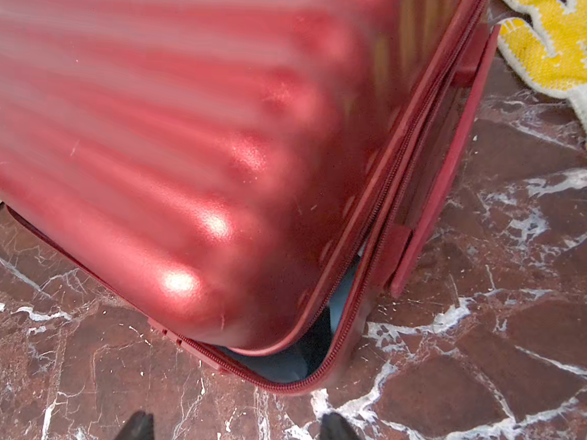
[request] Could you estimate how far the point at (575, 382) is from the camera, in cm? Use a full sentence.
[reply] The distance from the camera to the point at (575, 382) is 29.2 cm.
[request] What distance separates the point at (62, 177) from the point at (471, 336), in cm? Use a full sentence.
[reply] Measured point to point, the point at (62, 177) and the point at (471, 336) are 32.3 cm apart.
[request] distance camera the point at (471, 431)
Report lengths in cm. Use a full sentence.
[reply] Measured from the camera, the point at (471, 431) is 29.2 cm away.
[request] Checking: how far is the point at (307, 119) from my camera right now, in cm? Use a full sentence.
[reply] From the lens, the point at (307, 119) is about 12.1 cm away.
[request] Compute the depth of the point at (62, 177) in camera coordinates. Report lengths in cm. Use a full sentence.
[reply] Relative to the camera, the point at (62, 177) sits at a depth of 13.9 cm.
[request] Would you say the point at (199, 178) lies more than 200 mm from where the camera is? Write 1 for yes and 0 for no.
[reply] 0
